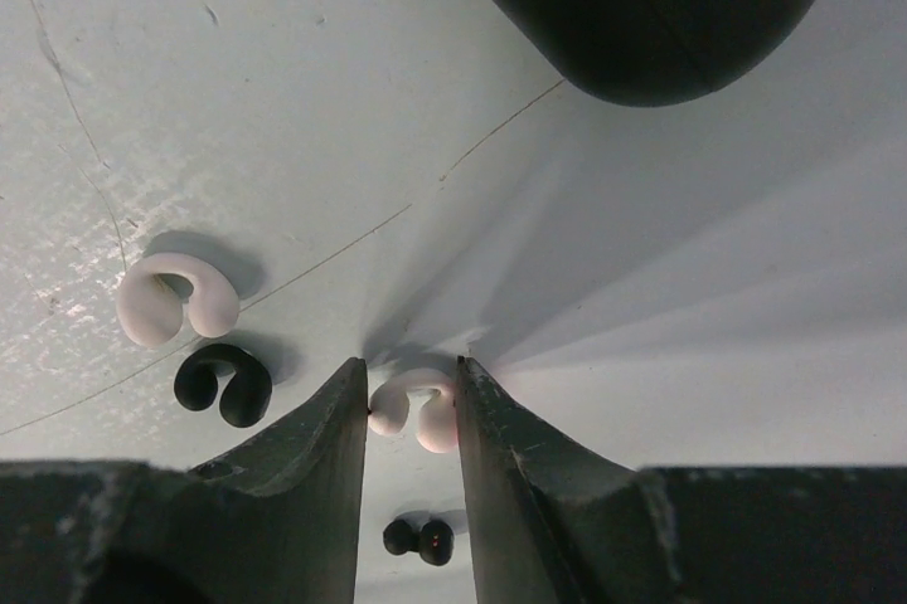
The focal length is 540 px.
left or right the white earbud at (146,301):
Left
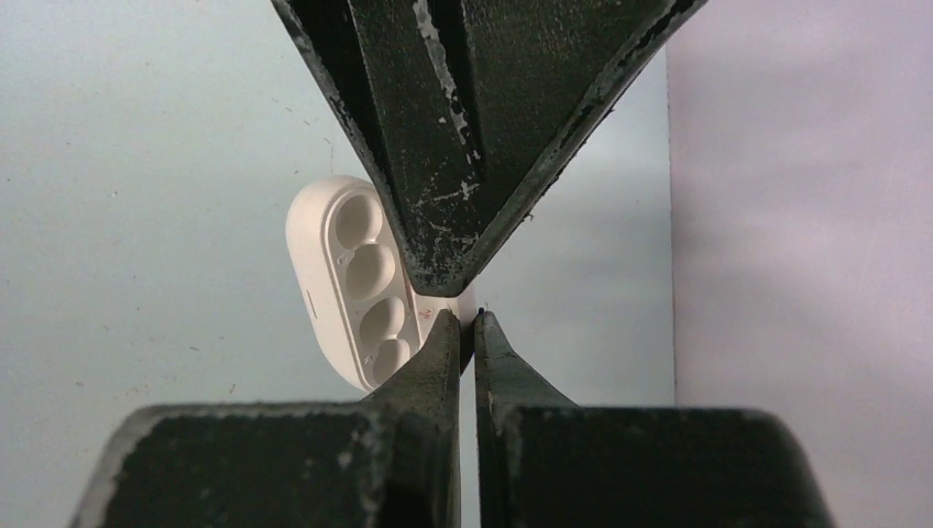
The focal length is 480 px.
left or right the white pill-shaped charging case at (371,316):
Left
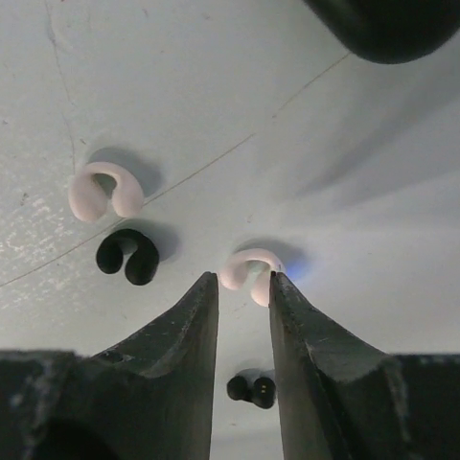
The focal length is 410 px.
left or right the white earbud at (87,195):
Left
